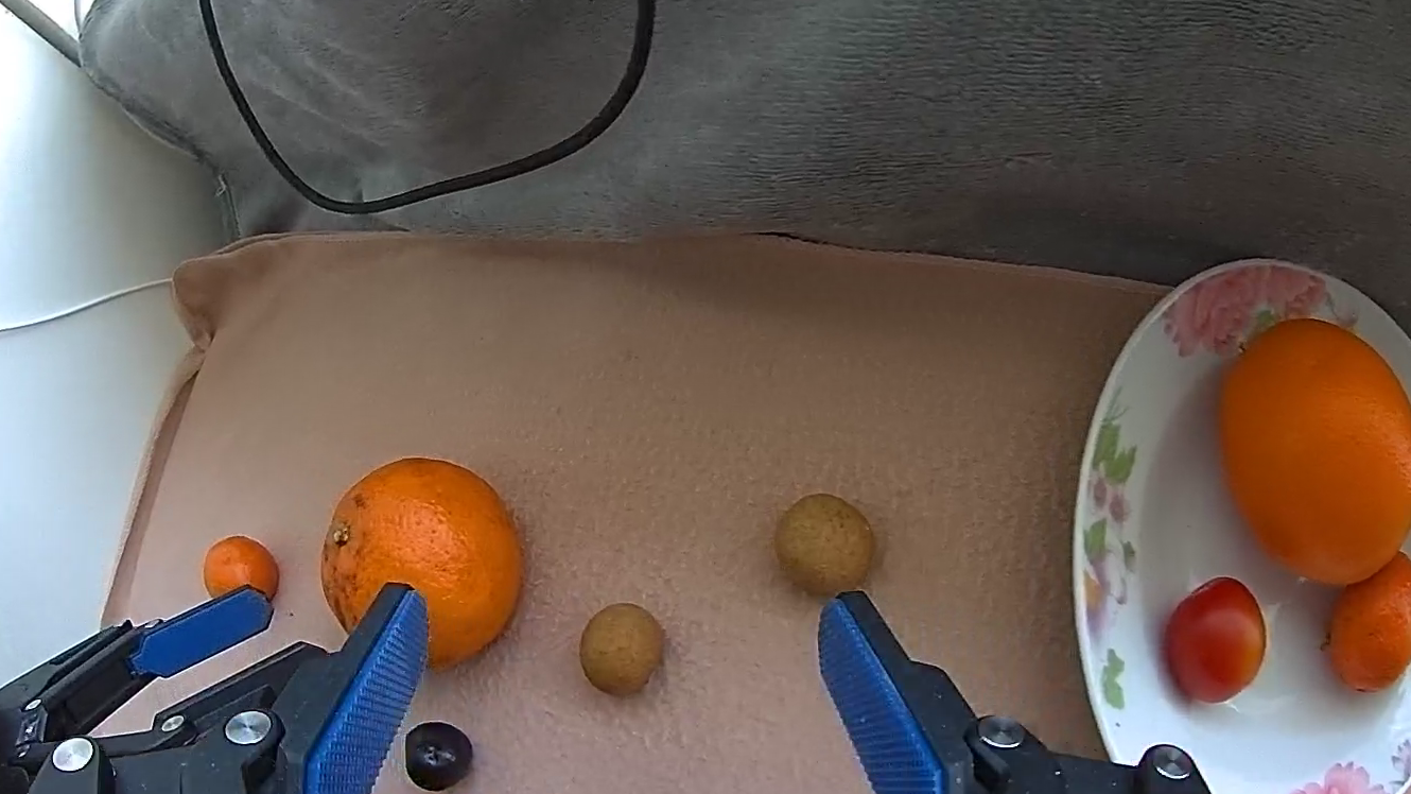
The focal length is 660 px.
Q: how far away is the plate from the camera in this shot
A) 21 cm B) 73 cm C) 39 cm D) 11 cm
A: D
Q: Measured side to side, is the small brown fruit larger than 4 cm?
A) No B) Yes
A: A
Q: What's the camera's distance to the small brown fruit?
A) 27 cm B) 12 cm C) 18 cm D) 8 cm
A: C
